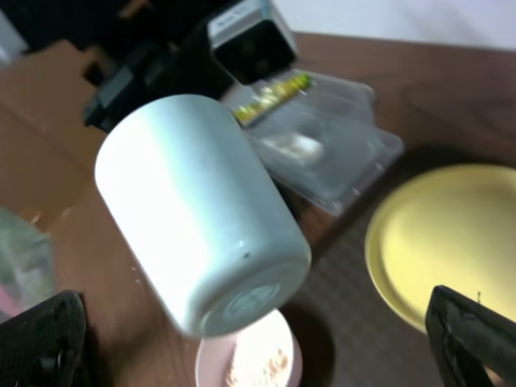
How far is the yellow plate at (479, 231) displaced sideways from the gripper fingers? -> 0.229 meters right.
Would moving the gripper 0.3 meters in its pointing direction leave it still before the yellow plate at (479, 231)? Write 1 for yes and 0 for no. -> 0
